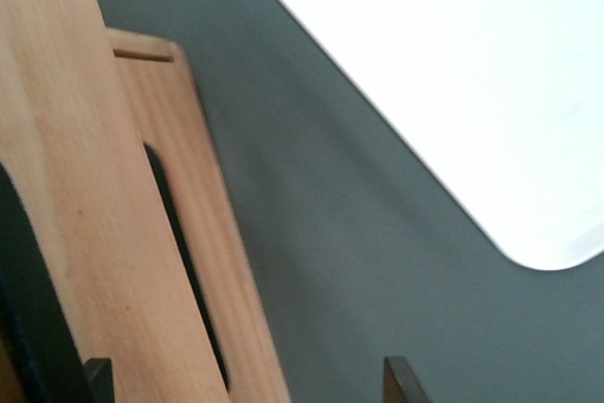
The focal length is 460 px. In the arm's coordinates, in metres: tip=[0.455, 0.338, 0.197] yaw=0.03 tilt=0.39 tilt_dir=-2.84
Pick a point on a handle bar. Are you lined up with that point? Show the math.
Handle bar: pixel (1, 257)
Where the gripper would land: (365, 218)
Error right in the image ≈ -0.026 m
Error up in the image ≈ 0.056 m (measured in the arm's xy plane; from this camera angle, the point appears below the landing spot)
Image right, in the arm's axes = (cos(yaw), sin(yaw)) = (cos(0.03), sin(0.03)) = (1.000, 0.030)
Image up, in the arm's axes = (-sin(yaw), cos(yaw)) = (-0.030, 1.000)
Move = error right × image right + error up × image up = -0.026 × (1.000, 0.030) + 0.056 × (-0.030, 1.000) = (-0.028, 0.055) m
Target = tip + move = (0.455, 0.338) + (-0.028, 0.055) = (0.427, 0.393) m
Length of the move = √((-0.028)² + 0.055²) = 0.062 m
Lined up (within 0.02 m)? 0.062 ≥ 0.02, so no
